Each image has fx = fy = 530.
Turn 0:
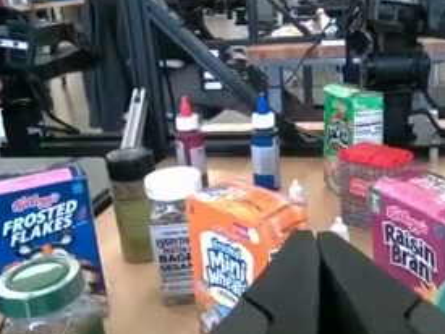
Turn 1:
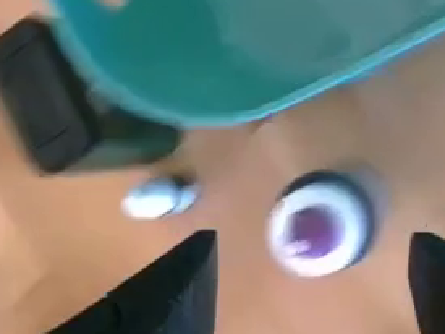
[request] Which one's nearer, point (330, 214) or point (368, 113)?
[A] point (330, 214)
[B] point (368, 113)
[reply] [A]
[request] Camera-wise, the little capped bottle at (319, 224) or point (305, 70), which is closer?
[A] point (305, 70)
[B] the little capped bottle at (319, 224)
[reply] [B]
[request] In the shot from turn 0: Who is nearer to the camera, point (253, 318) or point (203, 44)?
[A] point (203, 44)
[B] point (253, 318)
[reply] [B]
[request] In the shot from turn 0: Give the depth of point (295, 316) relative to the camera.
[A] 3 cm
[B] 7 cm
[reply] [B]
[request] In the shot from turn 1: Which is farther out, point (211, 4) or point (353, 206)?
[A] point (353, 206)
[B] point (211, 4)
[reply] [B]
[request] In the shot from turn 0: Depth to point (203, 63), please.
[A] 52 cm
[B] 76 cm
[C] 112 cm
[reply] [B]
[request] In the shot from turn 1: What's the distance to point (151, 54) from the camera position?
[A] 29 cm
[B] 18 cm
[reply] [B]
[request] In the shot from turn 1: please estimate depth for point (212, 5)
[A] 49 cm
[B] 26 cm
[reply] [B]
